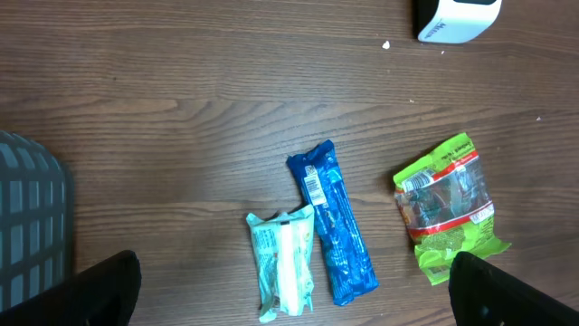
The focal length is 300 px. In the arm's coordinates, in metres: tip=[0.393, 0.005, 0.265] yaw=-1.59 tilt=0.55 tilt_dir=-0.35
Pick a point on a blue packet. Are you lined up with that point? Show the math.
Blue packet: at (314, 167)
Going straight down, the gripper lands at: (245, 204)
Error right in the picture ≈ 0.078 m
Error up in the picture ≈ 0.048 m
Picture right, in the arm's axes = (cos(yaw), sin(yaw)) = (cos(-1.59), sin(-1.59)) = (-0.019, -1.000)
Picture up, in the arm's axes = (-sin(yaw), cos(yaw)) = (1.000, -0.019)
Move = error right · picture right + error up · picture up = 0.078 · (-0.019, -1.000) + 0.048 · (1.000, -0.019) = (0.047, -0.079) m
New position = tip + move = (0.393, 0.005) + (0.047, -0.079) = (0.440, -0.074) m
Length of the move = √(0.047² + (-0.079)²) = 0.092 m
Lined up (within 0.02 m)? 0.092 ≥ 0.02, so no
